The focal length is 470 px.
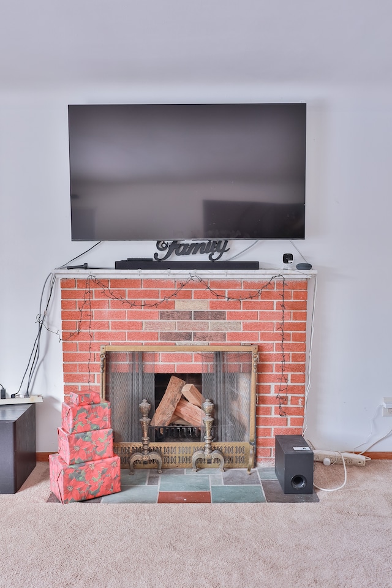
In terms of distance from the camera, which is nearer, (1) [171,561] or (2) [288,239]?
(1) [171,561]

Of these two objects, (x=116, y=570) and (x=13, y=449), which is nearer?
(x=116, y=570)

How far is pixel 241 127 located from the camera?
101 inches

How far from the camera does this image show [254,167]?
8.52ft

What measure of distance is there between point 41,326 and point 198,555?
4.97 ft

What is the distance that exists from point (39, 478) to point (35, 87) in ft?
7.02

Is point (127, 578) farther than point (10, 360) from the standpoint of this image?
No

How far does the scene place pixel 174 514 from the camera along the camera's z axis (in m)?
2.20

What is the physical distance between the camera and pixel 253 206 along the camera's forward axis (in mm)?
2605

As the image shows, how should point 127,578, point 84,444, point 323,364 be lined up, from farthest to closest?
point 323,364
point 84,444
point 127,578

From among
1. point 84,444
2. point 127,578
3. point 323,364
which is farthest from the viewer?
point 323,364

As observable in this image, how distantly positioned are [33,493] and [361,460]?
1796mm

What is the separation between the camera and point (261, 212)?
261 cm

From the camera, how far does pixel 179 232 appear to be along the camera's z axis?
2615 millimetres

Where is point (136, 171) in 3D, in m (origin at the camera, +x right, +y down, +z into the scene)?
(-0.33, -0.67, 2.59)

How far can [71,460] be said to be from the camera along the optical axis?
2.32m

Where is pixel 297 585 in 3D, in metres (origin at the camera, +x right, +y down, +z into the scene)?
(0.37, 1.06, 1.72)

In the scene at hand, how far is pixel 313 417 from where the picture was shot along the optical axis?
9.18 feet

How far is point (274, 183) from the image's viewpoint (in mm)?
2604

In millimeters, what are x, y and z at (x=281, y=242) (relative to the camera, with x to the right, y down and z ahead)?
(491, -297, 2721)

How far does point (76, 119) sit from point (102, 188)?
39 centimetres

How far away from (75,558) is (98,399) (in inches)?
30.2

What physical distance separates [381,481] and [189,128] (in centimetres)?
217
